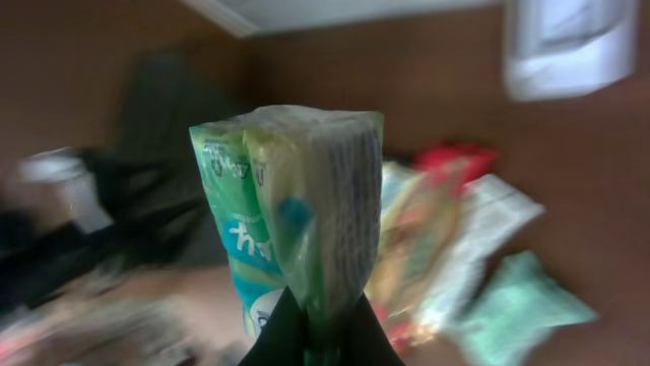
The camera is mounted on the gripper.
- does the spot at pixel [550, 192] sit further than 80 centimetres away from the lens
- no
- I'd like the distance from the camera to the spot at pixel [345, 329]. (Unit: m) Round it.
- 0.07 metres
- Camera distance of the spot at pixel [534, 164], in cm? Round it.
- 40 centimetres
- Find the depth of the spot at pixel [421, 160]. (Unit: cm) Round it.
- 46 centimetres
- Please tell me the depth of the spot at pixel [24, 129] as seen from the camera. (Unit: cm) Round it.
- 66 centimetres
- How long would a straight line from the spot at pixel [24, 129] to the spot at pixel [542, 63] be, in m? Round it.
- 0.90 metres
